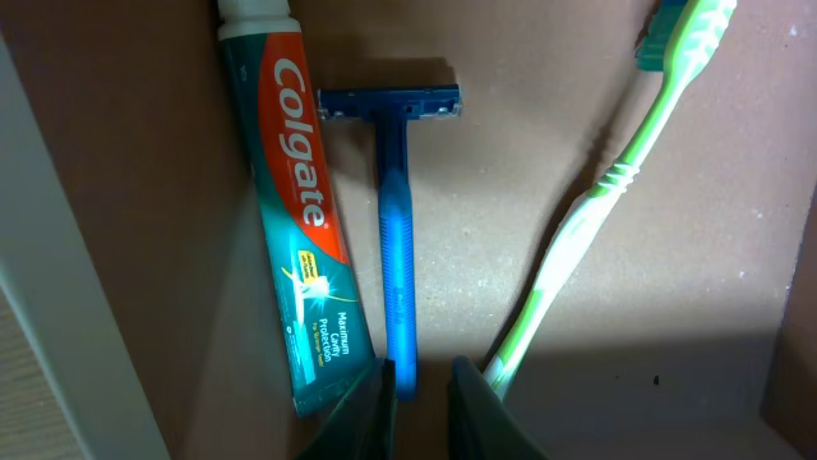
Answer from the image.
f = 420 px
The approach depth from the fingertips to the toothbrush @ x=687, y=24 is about five centimetres.
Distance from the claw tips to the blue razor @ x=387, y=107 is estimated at seven centimetres.
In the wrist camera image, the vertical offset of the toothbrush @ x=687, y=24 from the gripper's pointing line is seven centimetres up.
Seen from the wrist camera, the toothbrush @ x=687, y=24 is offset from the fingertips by seven centimetres to the right.
